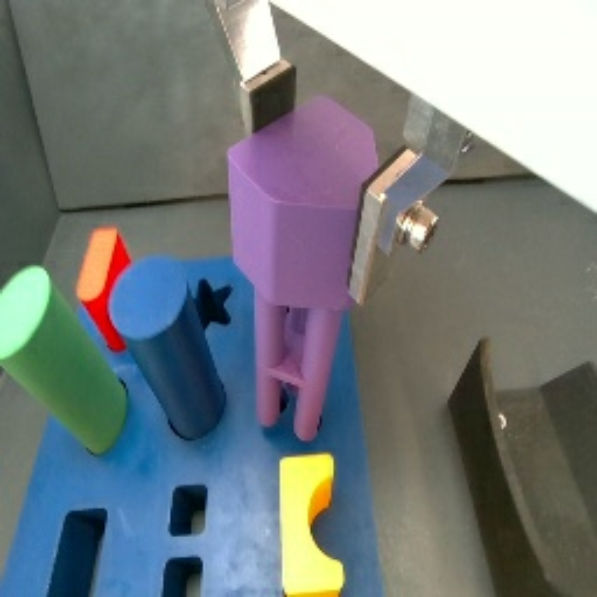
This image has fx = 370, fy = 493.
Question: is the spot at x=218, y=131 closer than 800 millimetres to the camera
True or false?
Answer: True.

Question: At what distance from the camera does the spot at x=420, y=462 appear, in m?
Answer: I'd estimate 0.292 metres.

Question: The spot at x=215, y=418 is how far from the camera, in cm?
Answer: Around 25.6 centimetres.

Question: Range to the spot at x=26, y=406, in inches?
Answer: The spot at x=26, y=406 sits about 12.9 inches away.

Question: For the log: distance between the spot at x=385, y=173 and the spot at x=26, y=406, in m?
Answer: Roughly 0.357 metres.

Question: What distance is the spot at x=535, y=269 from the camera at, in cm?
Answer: Looks like 37.5 centimetres.

